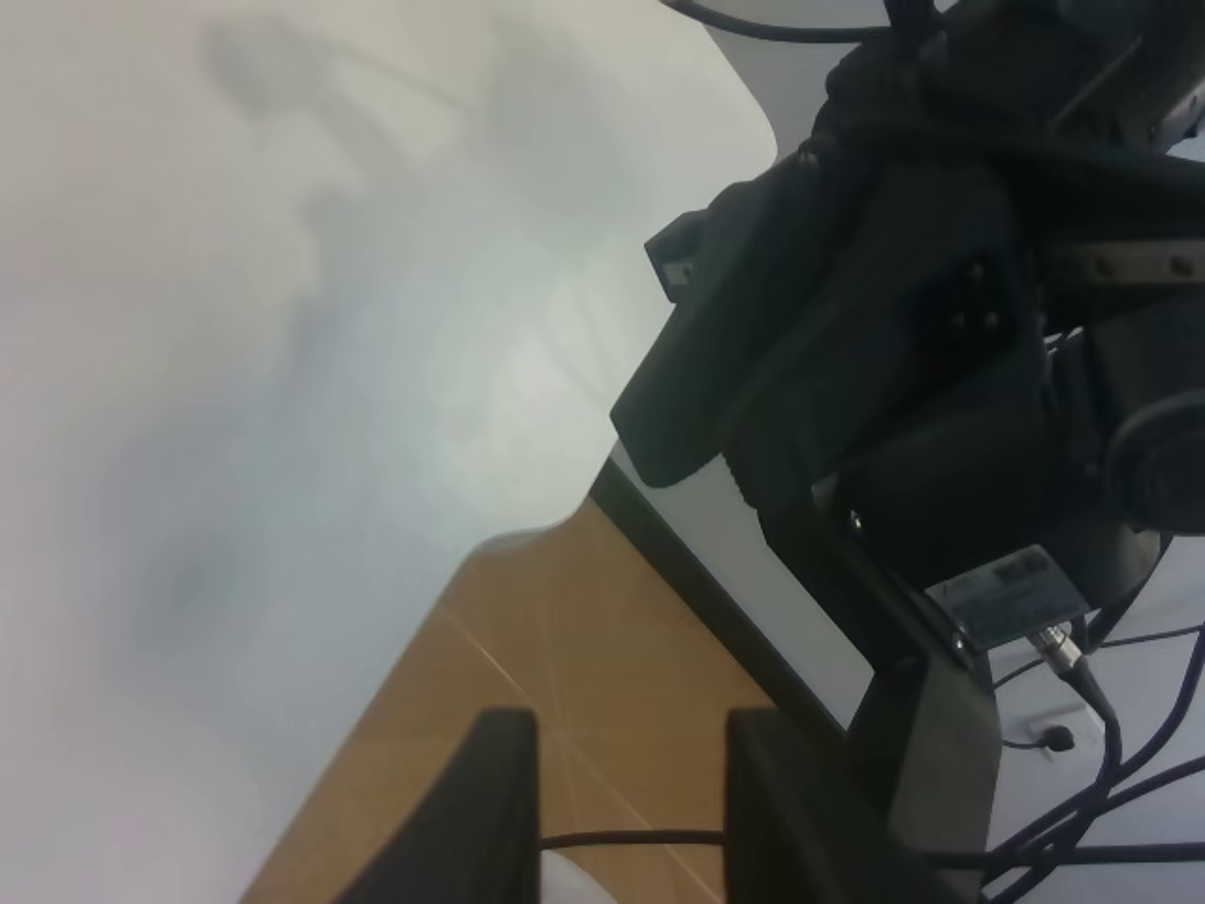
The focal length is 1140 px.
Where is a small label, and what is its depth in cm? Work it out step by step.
Pixel: (1008, 590)
Endpoints: (953, 623), (1066, 576)
Size in pixels = √((1066 - 953)² + (623 - 576)²) = 122 px
Physical size ≈ 4.8 cm
Distance from the camera = focal length × physical size / size in pixels = 1140 × 4.8 / 122 = 44.9 cm
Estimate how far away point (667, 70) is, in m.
0.572
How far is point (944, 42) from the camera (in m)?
0.233
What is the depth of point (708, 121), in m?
0.583
